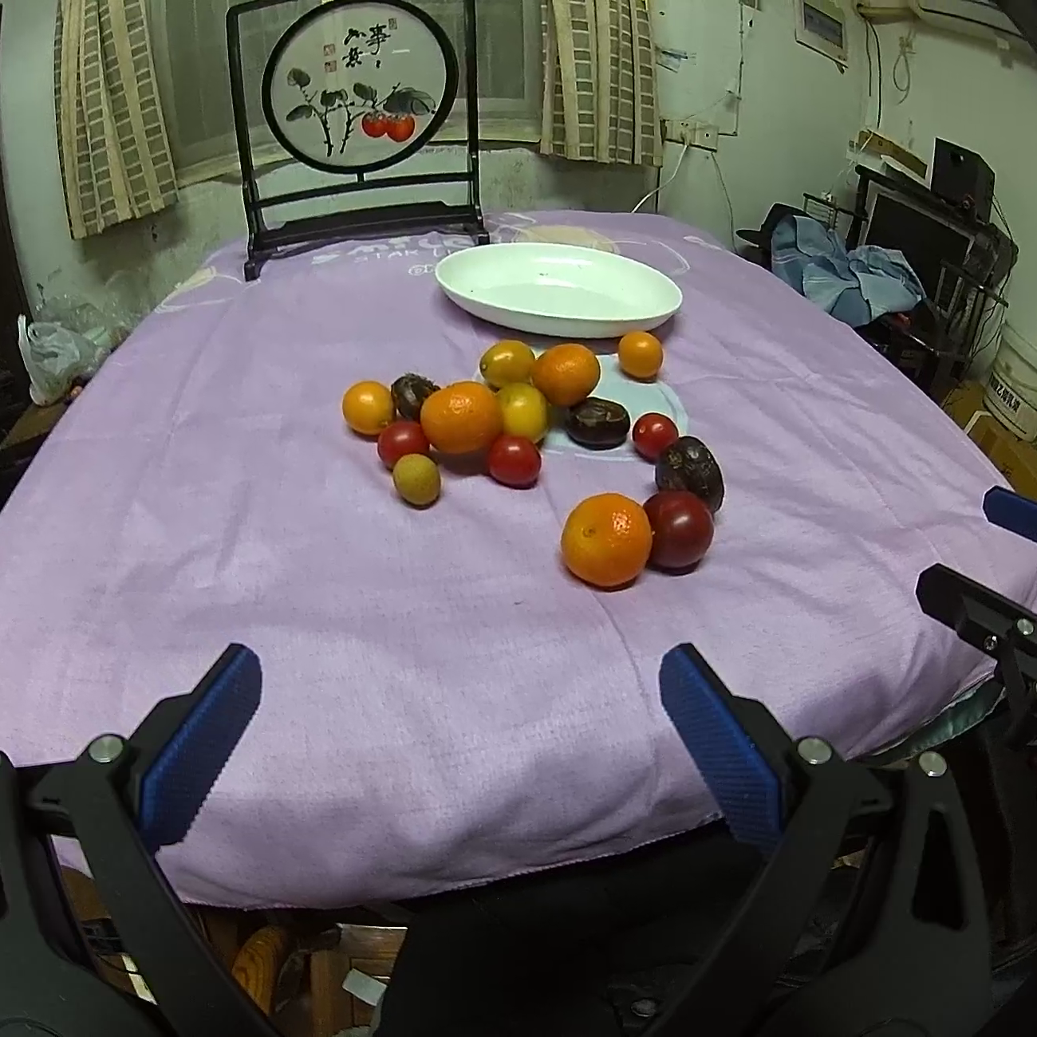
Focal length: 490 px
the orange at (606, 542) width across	0.042 metres
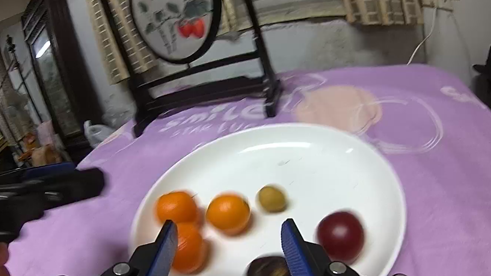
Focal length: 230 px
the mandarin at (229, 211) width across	0.037 metres
